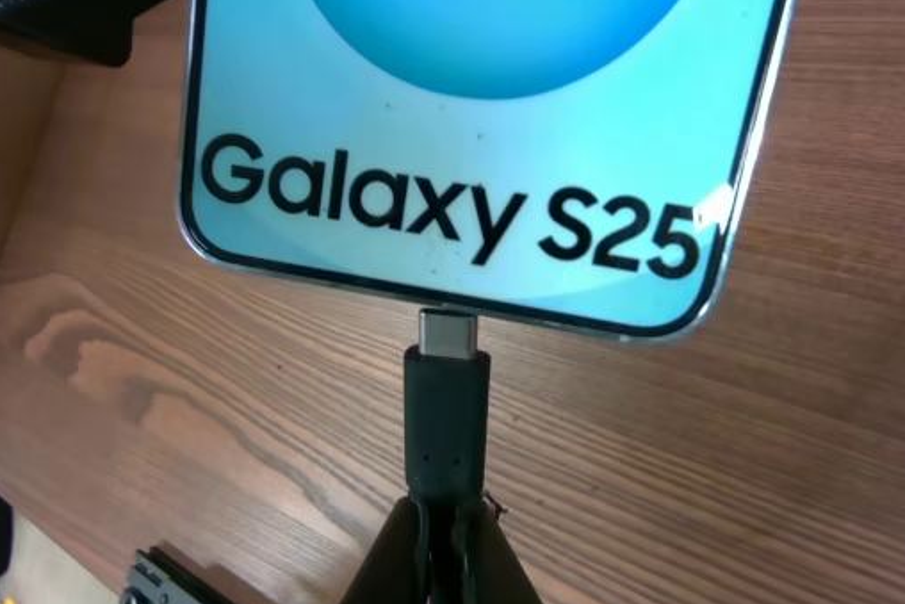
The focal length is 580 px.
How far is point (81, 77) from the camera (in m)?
0.675
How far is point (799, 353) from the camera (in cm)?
30.9
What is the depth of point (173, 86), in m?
0.593
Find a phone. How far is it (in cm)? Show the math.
Location: (474, 152)
Edge pixels: (182, 165), (754, 165)
Apparent span = 754 - 182 = 572 px
True span: about 7.1 cm
Depth = focal length * true span / apparent span = 580 * 7.1 / 572 = 7.2 cm
